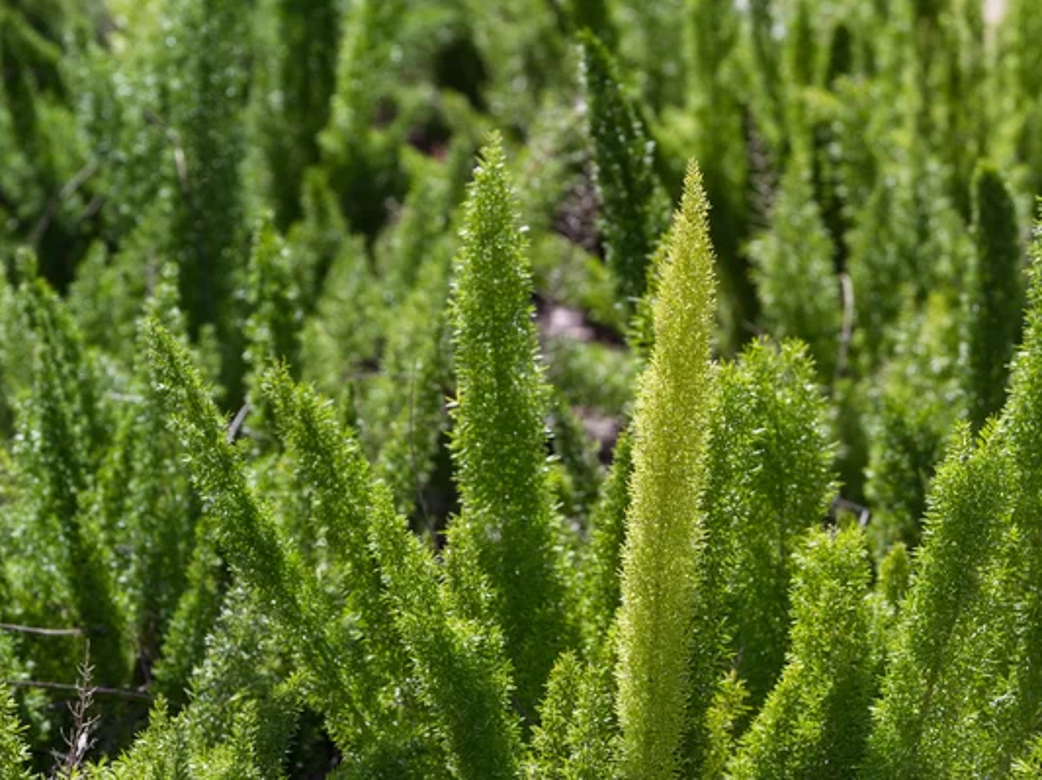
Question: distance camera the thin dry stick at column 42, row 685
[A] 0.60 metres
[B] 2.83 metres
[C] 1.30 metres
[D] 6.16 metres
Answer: C

